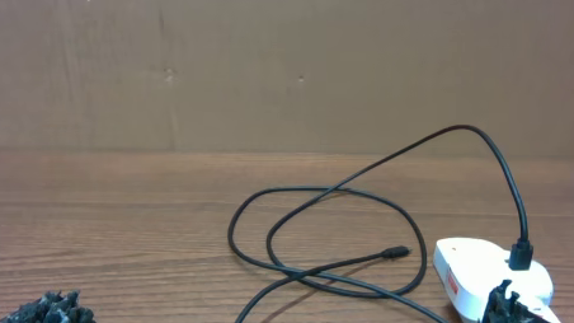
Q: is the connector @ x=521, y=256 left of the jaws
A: no
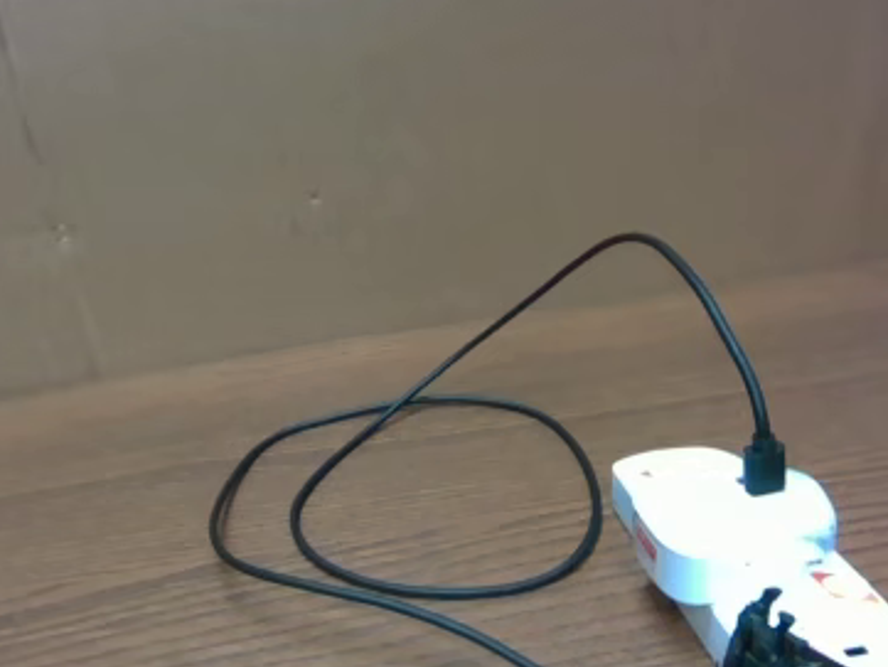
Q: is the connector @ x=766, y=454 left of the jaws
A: no
